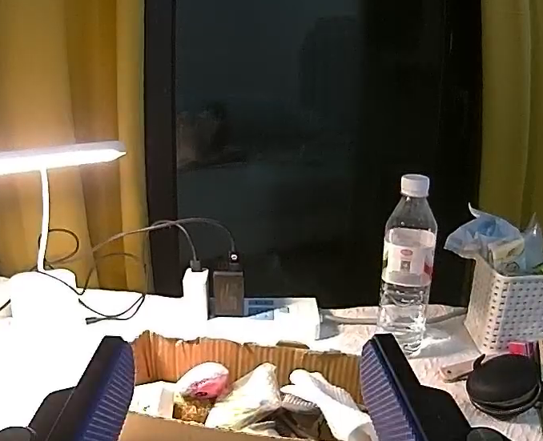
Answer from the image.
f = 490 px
Prompt: Give me the direct distance from the point at (313, 312) to the point at (426, 49). In mm, please.
Response: roughly 797 mm

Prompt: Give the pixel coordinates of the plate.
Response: not in this picture

Prompt: Where in the image do you see the cardboard box, and how far from the camera (in mm)?
Response: (254, 438), 377 mm

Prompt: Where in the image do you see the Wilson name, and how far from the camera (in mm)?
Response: not found

